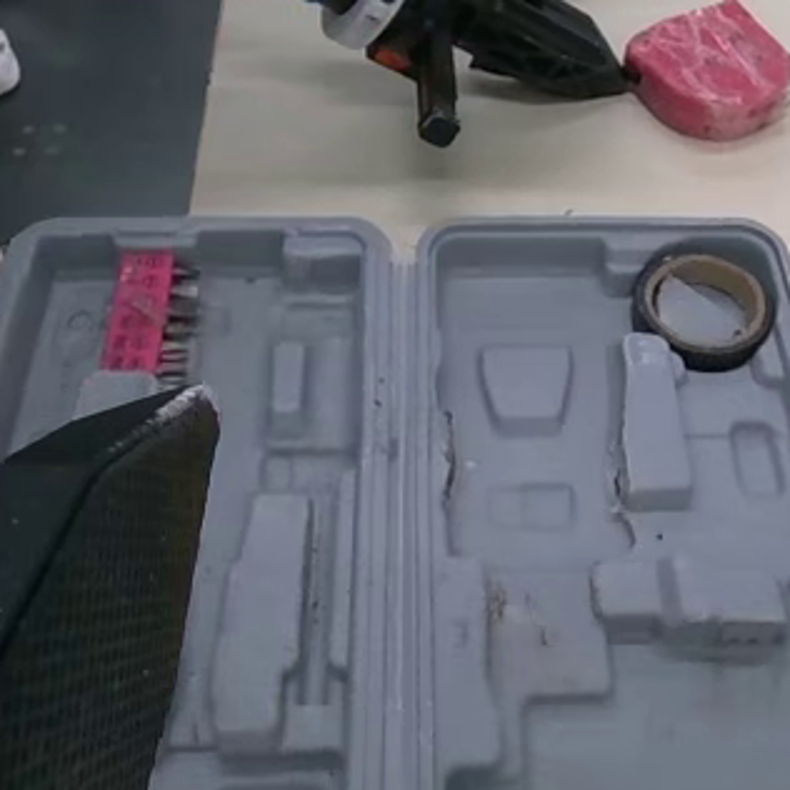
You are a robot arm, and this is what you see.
What's the actual width across the pink tape measure? (in centimeters)

5.8 cm

